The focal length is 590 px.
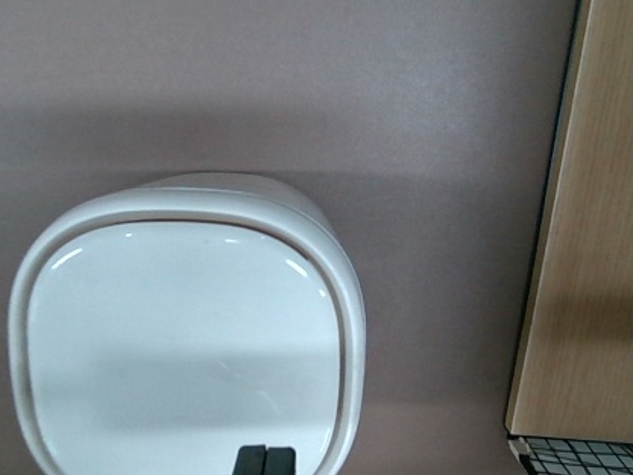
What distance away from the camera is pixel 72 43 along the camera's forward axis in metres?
0.319

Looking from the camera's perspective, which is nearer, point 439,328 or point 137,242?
point 137,242

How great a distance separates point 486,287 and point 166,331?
0.206m

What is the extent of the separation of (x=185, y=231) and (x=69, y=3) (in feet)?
0.603

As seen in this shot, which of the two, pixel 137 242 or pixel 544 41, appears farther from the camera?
pixel 544 41

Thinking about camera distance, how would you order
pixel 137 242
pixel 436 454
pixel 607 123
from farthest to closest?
pixel 436 454, pixel 607 123, pixel 137 242

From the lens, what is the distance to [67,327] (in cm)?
21.4

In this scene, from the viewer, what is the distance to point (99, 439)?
0.223 metres

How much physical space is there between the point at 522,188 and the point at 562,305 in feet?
0.231

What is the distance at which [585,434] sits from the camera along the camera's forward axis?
13.81 inches

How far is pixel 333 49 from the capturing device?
12.61 inches

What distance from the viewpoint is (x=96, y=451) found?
224 mm

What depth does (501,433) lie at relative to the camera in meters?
0.368

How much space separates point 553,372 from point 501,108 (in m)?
0.156

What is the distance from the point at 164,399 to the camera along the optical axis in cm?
22.0

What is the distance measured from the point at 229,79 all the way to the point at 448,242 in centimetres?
15.4

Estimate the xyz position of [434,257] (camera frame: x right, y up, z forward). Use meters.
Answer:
(0.069, -0.012, 0.344)

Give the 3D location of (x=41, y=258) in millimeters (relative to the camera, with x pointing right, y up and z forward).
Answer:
(-100, -8, 211)

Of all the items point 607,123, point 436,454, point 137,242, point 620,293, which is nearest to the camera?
point 137,242

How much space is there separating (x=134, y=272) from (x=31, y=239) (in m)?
0.167

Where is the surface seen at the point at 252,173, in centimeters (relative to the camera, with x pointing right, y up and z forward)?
(-3.6, 3.6, 33.4)

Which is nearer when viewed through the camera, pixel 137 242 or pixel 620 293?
pixel 137 242

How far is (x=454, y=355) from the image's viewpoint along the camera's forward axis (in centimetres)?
35.7
